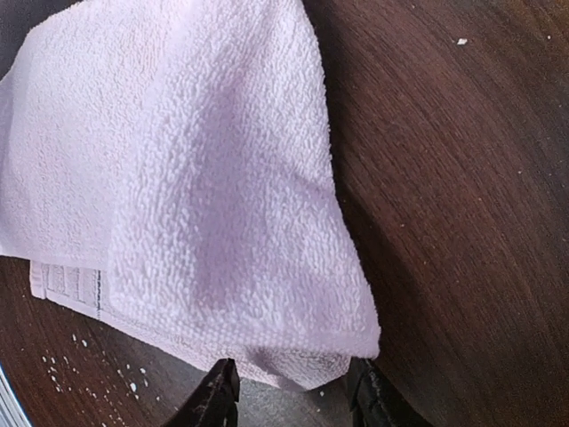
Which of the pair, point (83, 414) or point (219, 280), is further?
point (83, 414)

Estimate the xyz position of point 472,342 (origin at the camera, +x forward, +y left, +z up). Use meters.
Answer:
(0.096, -0.072, -0.052)

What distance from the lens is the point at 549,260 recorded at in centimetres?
9.0

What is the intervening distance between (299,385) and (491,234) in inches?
3.69

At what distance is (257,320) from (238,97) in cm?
6.6

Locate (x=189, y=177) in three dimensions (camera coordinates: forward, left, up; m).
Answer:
(0.078, 0.027, 0.009)

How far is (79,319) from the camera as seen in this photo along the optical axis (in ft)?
0.45

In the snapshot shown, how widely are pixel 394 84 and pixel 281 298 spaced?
0.09 m

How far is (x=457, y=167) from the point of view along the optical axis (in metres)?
0.10

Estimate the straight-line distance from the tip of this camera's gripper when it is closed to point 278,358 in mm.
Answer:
10

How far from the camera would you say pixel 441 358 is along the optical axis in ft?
0.32

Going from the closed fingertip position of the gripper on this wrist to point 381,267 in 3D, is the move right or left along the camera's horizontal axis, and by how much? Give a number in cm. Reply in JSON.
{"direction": "right", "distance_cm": 3.2}

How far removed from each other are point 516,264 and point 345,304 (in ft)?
0.24

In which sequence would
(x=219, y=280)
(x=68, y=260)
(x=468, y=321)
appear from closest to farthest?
(x=219, y=280), (x=468, y=321), (x=68, y=260)

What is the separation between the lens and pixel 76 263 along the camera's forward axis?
0.419 feet

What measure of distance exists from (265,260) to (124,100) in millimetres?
93

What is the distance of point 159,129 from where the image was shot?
0.262 feet

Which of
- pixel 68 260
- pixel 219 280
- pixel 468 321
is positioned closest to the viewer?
pixel 219 280

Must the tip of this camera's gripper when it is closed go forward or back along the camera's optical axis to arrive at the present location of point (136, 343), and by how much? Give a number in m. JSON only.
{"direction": "forward", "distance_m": 0.035}

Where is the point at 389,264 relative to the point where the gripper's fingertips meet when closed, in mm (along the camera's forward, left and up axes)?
(13, -35, 35)

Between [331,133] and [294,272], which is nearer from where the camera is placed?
[294,272]

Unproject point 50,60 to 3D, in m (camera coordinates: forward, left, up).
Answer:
(0.115, 0.132, 0.084)

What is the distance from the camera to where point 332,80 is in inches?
4.43

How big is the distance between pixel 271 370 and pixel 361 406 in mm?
37

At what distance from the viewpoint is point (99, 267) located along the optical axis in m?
0.13

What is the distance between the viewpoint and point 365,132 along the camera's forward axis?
10.9cm

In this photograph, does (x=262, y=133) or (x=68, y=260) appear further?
(x=68, y=260)
